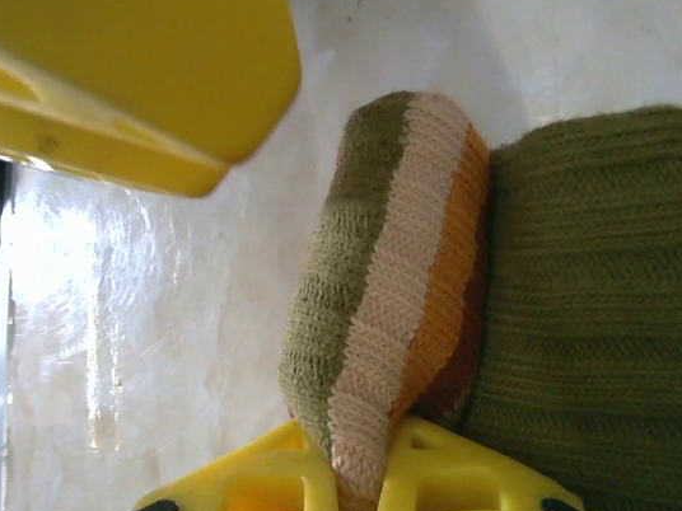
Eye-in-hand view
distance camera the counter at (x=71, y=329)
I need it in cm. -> 18.9 centimetres
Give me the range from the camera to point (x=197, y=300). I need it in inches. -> 6.0 inches
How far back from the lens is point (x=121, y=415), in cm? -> 16.2 centimetres
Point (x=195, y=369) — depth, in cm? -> 14.8 centimetres
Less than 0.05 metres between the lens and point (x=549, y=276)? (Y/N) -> N
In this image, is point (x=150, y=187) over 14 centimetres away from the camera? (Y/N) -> N
